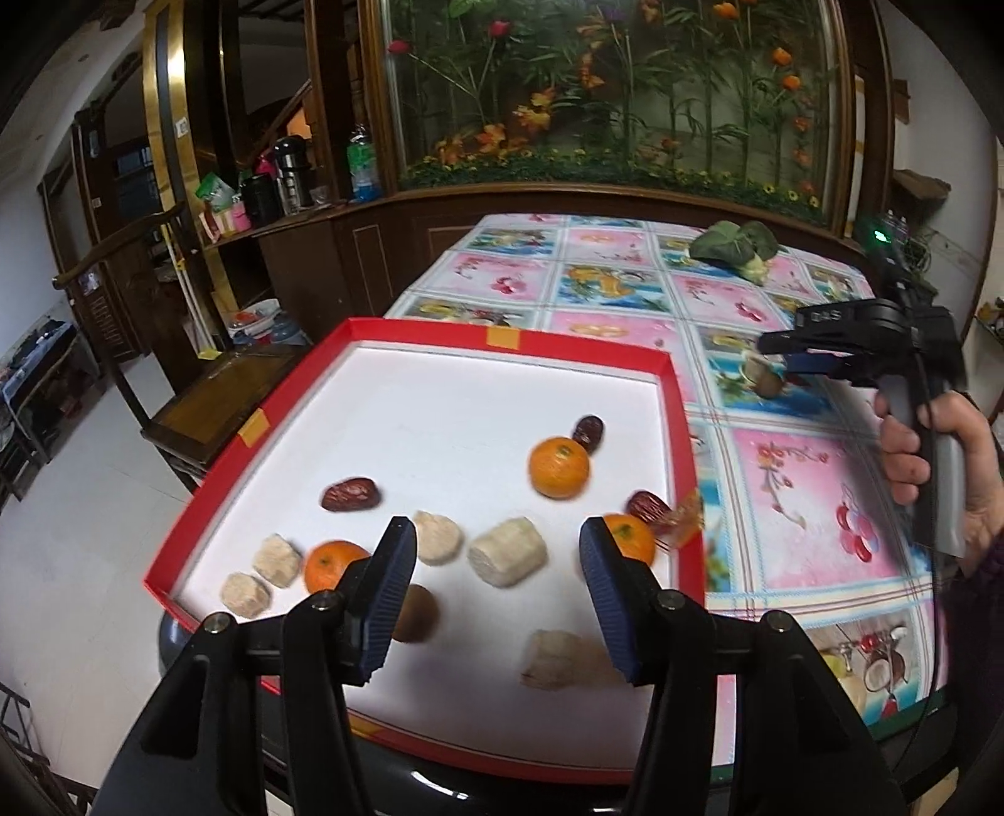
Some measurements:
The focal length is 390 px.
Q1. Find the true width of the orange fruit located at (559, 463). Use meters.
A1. 0.031 m.

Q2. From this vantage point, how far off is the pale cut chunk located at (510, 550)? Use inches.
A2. 6.2 in.

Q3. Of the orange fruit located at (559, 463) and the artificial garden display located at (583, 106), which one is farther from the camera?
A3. The artificial garden display.

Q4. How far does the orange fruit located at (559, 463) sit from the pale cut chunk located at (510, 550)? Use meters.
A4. 0.052 m.

